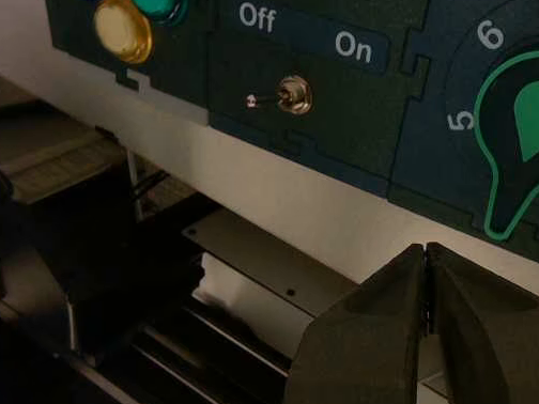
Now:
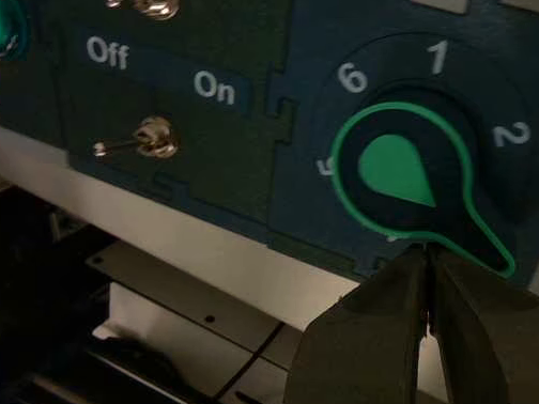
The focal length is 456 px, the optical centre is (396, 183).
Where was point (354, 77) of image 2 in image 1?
[492, 34]
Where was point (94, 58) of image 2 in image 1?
[244, 22]
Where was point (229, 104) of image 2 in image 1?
[366, 62]
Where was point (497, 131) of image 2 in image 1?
out of view
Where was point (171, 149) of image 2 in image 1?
[306, 105]
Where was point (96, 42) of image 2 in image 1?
[248, 7]
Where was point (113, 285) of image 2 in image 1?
[206, 255]
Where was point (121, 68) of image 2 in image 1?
[267, 31]
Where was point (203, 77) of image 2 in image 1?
[343, 37]
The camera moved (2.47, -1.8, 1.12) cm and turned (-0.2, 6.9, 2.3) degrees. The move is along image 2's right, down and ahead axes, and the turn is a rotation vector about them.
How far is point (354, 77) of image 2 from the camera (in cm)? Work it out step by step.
Match in image 1: (492, 34)
Lens distortion: small
Corrected for the turn = (492, 34) rotated by (0.2, -6.9, -2.3) degrees = (430, 32)
Disparity in x = 430 − 354 = 76 px
Pixels from centre = 430 − 396 = 34 px
Depth = (focal length × move right − pixels from centre × move ahead) / disparity = (456 × 2.47 − 34 × 1.12) / 76 = (1126.32 − 38.08) / 76 = 1088.24 / 76 = 14.3 cm
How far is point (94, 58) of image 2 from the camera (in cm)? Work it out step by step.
Match in image 1: (244, 22)
Lens distortion: small
Corrected for the turn = (244, 22) rotated by (0.2, -6.9, -2.3) degrees = (173, 20)
Disparity in x = 173 − 94 = 79 px
Pixels from centre = 173 − 396 = -223 px
Depth = (focal length × move right − pixels from centre × move ahead) / disparity = (456 × 2.47 − (-223) × 1.12) / 79 = (1126.32 − (-249.76)) / 79 = 1376.08 / 79 = 17.4 cm
